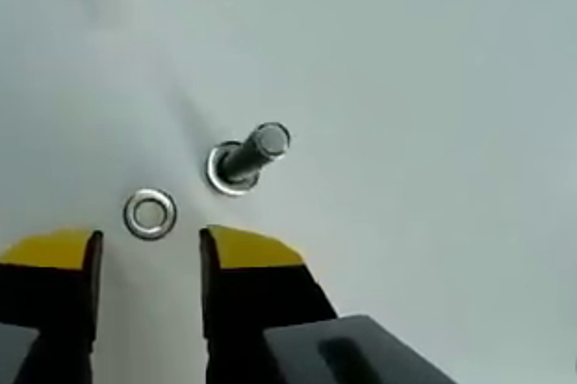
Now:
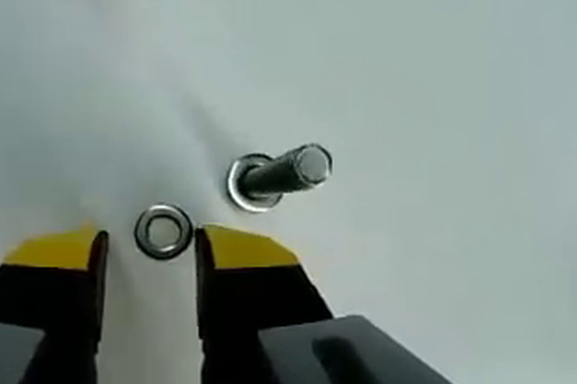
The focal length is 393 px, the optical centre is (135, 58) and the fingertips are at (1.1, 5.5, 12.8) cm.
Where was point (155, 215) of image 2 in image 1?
[142, 199]
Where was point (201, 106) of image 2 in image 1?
[188, 99]
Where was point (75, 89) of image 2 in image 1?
[69, 86]
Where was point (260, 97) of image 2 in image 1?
[238, 90]
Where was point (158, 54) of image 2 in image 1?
[145, 53]
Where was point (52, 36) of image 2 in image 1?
[48, 37]
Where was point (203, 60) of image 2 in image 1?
[186, 57]
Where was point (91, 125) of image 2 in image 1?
[85, 118]
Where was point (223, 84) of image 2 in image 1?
[204, 79]
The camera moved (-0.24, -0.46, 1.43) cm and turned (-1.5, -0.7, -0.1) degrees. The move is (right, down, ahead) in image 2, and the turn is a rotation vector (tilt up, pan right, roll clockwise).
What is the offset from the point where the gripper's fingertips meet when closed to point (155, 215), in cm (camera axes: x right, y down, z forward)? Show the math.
Same point in image 1: (142, 199)
Lens distortion: too large to triangulate
Depth by eye: about 12.5 cm
Right of the camera: about 0.7 cm
Down from the camera: about 5.3 cm
Offset = (right, down, depth) - fingertips = (0.7, 5.3, 12.5) - (1.1, 5.5, 12.8) = (-0.4, -0.2, -0.3) cm
Would closing now pinch that exact spot? yes
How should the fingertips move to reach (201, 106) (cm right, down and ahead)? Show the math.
Same point in image 1: (188, 99)
Lens distortion: small
Corrected for the turn = (188, 99) rotated by (1.5, 0.7, 0.1) degrees = (193, 89)
Disparity in y = 89 - 106 = -17 px
Pixels from centre = 89 - 58 = 31 px
Depth = (focal length * move down - pixels from centre * move ahead) / disparity = (393 * (-0.46) - 31 * 1.43) / (-17) = (-180.78 - 44.33) / (-17) = -225.11 / (-17) = 13.2 cm
Right of the camera = (x - centre x) * depth / focal length = (201 - 135) * 13.2 / 393 = 2.2 cm
Down from the camera = (y - centre y) * depth / focal length = (106 - 58) * 13.2 / 393 = 1.6 cm
Offset = (right, down, depth) - fingertips = (2.2, 1.6, 13.2) - (1.1, 5.5, 12.8) = (1.1, -3.9, 0.4) cm
Would closing now pinch that exact spot? no
